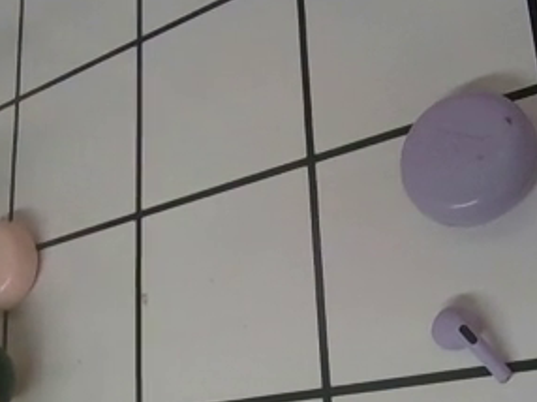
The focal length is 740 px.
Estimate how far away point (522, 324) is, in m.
0.257
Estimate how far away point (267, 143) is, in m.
0.335
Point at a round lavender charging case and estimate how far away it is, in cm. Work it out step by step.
Position in the image: (472, 151)
Endpoints: (470, 92), (470, 224)
Size in the image = 224 - 92 = 132 px
Real size ~ 4.7 cm
Distance from the camera = focal length * real size / size in the image = 740 * 4.7 / 132 = 26.3 cm
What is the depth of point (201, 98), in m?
0.363
